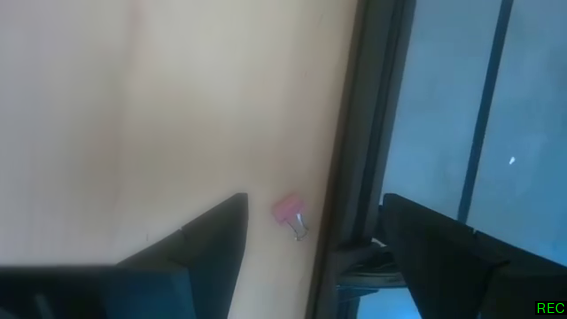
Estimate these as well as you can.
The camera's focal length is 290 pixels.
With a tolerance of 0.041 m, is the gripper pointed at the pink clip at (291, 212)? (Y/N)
Y

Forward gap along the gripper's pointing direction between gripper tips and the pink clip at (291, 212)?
roughly 0.033 m

